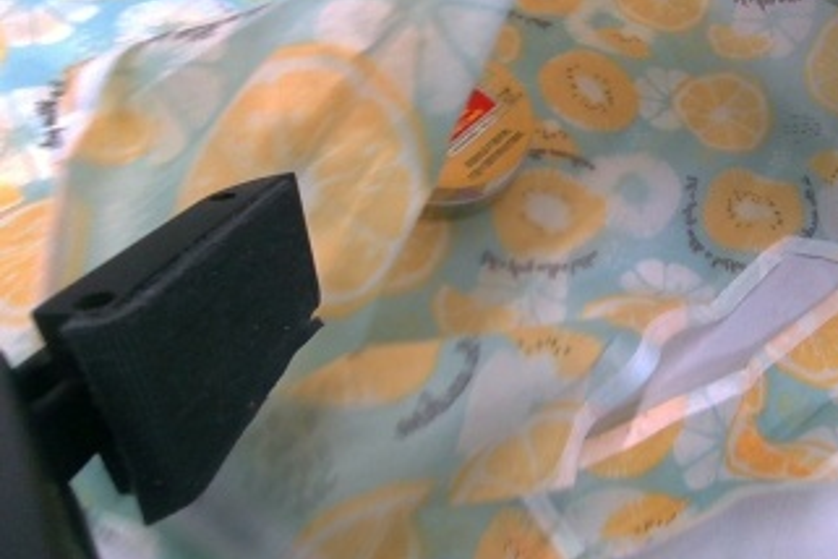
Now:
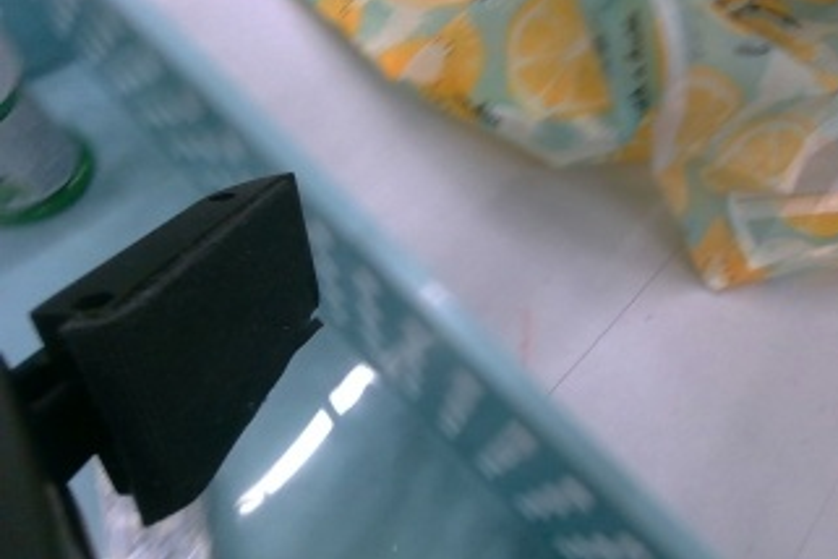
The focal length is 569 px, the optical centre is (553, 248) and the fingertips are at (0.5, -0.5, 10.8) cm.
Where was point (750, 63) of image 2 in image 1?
[449, 416]
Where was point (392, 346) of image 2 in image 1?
out of view
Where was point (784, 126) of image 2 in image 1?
[539, 419]
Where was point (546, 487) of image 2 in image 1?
out of view
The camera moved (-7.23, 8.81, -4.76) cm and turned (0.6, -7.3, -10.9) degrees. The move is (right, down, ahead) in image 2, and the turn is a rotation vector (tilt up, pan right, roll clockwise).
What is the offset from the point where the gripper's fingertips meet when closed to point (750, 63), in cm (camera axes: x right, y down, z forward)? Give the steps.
In image 1: (449, 416)
Lens distortion: small
With the camera's turn undone = (449, 416) rotated by (-0.6, 7.3, 10.9) degrees = (492, 404)
Disparity in y = 404 - 63 = 341 px
Pixels from centre = 404 - 248 = 156 px
Depth = (focal length × move down - pixels from centre × move ahead) / disparity = (569 × 8.81 - 156 × (-4.76)) / 341 = (5012.89 - (-742.56)) / 341 = 5755.45 / 341 = 16.9 cm
Right of the camera = (x - centre x) × depth / focal length = (750 - 553) × 16.9 / 569 = 5.9 cm
Down from the camera = (y - centre y) × depth / focal length = (63 - 248) × 16.9 / 569 = -5.5 cm
From the fingertips = (right, down, depth) - fingertips = (5.9, -5.5, 16.9) - (0.5, -0.5, 10.8) = (5.4, -5.0, 6.1) cm
Would closing now pinch that exact spot? no
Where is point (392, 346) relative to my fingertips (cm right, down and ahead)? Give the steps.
In image 1: out of view, so can't triangulate
Estimated depth ≈ 13.8 cm
Right of the camera = (x - centre x) × depth / focal length = (392 - 553) × 13.8 / 569 = -3.9 cm
Down from the camera = (y - centre y) × depth / focal length = (346 - 248) × 13.8 / 569 = 2.4 cm
From the fingertips = (right, down, depth) - fingertips = (-3.9, 2.4, 13.8) - (0.5, -0.5, 10.8) = (-4.4, 2.9, 3.0) cm
Would closing now pinch that exact spot? no
